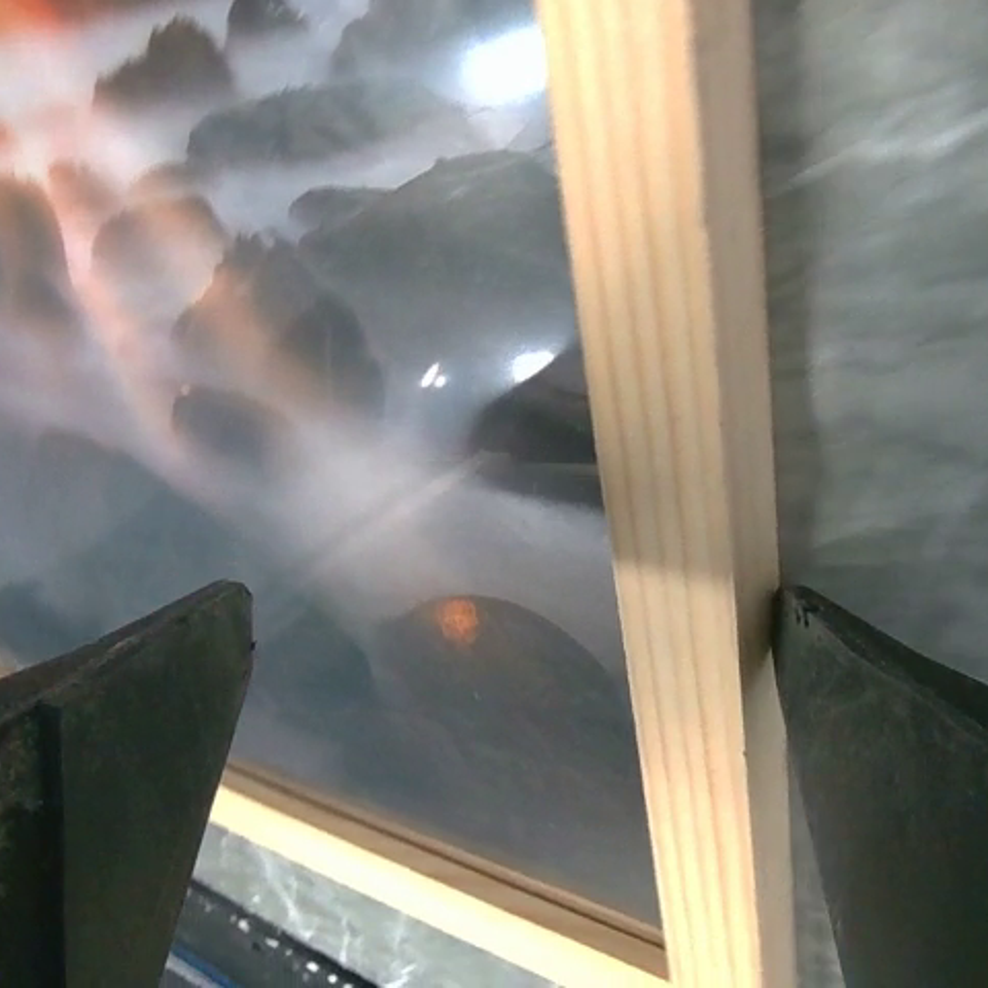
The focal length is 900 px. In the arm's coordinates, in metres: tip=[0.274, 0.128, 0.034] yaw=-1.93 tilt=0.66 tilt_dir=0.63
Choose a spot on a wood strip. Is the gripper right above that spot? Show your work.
Wood strip: pixel (649, 56)
Going straight down, the gripper lands at: (572, 543)
Error right in the picture ≈ 0.017 m
Error up in the picture ≈ 0.082 m
Picture right, in the arm's axes = (cos(yaw), sin(yaw)) = (cos(-1.93), sin(-1.93)) = (-0.352, -0.936)
Picture up, in the arm's axes = (-sin(yaw), cos(yaw)) = (0.936, -0.352)
Move = error right × picture right + error up × picture up = 0.017 × (-0.352, -0.936) + 0.082 × (0.936, -0.352) = (0.071, -0.045) m
New position = tip + move = (0.274, 0.128) + (0.071, -0.045) = (0.345, 0.083) m
Length of the move = √(0.071² + (-0.045)²) = 0.084 m
Lined up (within 0.02 m)? 0.084 ≥ 0.02, so no
